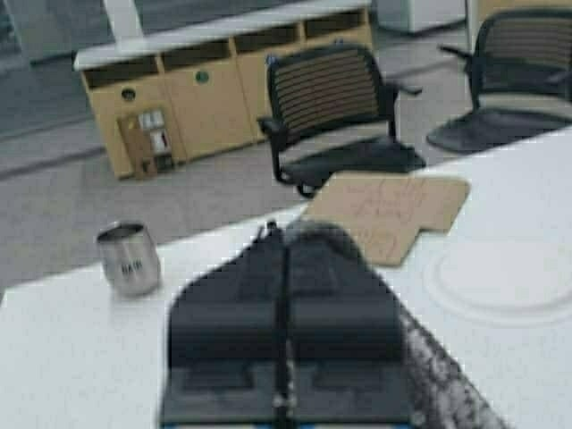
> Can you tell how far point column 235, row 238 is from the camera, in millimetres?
949 millimetres.
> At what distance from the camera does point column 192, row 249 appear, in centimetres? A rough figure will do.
94 centimetres.
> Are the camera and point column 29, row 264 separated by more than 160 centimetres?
Yep.
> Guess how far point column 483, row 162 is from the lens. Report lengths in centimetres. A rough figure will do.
106 centimetres.
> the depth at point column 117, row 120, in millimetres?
3646 millimetres.
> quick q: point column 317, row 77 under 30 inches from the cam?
Nope.
